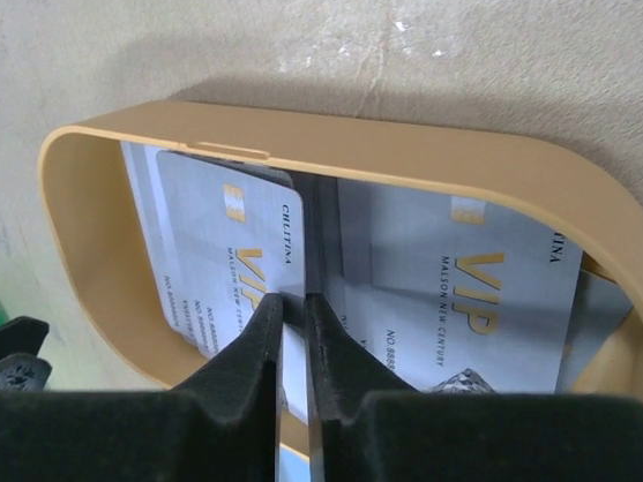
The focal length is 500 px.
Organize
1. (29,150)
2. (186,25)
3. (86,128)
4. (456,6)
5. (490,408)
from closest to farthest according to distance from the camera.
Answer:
1. (490,408)
2. (456,6)
3. (86,128)
4. (186,25)
5. (29,150)

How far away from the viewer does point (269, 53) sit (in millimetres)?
150

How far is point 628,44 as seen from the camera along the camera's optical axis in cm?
10.5

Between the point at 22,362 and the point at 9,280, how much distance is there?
0.720ft

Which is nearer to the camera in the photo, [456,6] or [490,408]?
[490,408]

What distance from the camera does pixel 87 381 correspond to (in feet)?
1.148

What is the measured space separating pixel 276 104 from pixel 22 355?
4.67 inches

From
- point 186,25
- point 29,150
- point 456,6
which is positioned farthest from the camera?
point 29,150

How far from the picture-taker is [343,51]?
5.43 inches

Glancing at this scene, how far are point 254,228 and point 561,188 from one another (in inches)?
3.19

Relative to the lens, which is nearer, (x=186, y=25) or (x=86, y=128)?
(x=86, y=128)

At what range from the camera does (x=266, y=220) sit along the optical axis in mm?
140

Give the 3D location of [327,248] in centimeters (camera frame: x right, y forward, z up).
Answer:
(0.2, 15.6, -0.2)

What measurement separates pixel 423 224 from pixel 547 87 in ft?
0.142

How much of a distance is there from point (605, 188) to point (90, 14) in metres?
0.180

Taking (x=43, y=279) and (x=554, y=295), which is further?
(x=43, y=279)

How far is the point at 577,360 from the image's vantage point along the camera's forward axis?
5.23 inches

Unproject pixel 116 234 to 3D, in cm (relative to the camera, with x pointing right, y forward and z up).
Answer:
(-8.2, 19.7, 0.3)

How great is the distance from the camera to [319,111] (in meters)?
0.150

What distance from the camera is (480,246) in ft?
0.424

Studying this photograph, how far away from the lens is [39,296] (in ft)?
1.075

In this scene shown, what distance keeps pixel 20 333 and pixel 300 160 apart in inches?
6.66

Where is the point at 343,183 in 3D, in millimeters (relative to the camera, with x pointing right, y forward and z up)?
(6, 143, 16)
